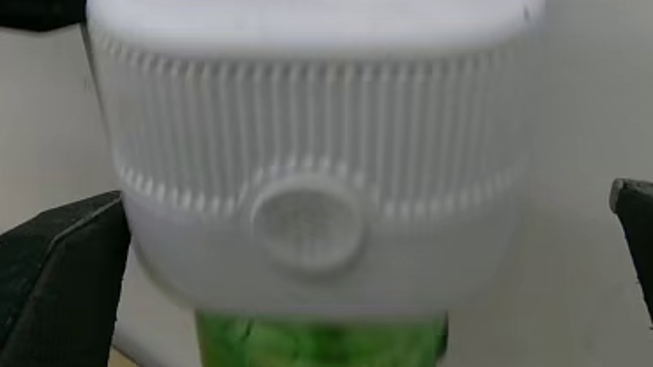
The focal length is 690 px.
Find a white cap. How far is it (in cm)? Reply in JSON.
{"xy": [316, 62], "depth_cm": 7.2}
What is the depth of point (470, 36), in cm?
7.3
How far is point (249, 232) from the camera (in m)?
0.082
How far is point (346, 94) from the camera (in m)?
0.073
